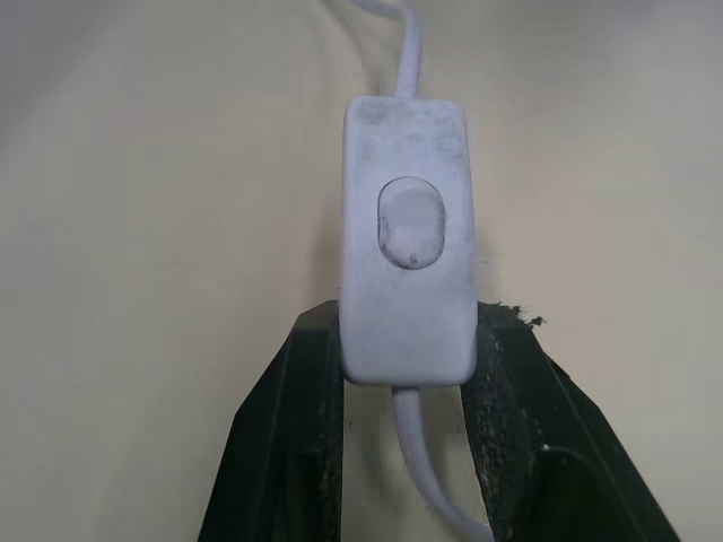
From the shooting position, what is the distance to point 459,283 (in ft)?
0.256

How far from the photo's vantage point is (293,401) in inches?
2.62

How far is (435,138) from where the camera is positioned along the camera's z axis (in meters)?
0.086

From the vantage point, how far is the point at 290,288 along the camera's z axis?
0.134 meters

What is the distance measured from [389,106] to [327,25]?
129 millimetres

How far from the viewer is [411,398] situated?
81mm

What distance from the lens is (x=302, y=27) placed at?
0.192 meters

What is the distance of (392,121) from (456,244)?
0.028 metres

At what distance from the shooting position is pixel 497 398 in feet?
0.225

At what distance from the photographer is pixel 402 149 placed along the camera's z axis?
85mm

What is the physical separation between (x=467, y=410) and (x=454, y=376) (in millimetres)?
11

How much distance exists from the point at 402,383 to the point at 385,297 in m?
0.015

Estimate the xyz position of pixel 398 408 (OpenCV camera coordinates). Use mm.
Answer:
(7, 25, 81)

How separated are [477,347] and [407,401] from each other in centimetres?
1.6

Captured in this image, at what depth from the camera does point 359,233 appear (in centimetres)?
8.0

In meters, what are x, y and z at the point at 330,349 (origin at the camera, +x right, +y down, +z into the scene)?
(-0.005, 0.012, 0.072)

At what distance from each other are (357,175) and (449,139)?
0.019m

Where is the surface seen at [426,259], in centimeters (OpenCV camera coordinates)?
(1.1, -0.2, 7.9)
